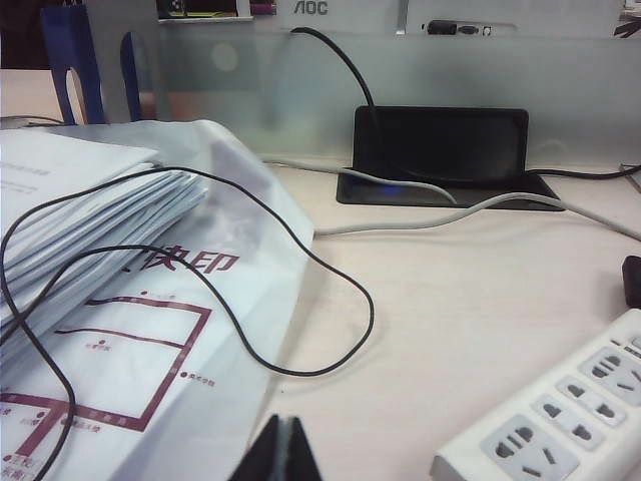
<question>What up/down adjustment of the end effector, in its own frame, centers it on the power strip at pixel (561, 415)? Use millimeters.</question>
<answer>You'd move 115 mm down.</answer>
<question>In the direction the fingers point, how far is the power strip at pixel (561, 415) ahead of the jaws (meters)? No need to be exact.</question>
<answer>About 0.10 m along the axis.</answer>
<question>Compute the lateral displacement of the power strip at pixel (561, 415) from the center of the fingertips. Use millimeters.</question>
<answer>About 129 mm right, I think.</answer>
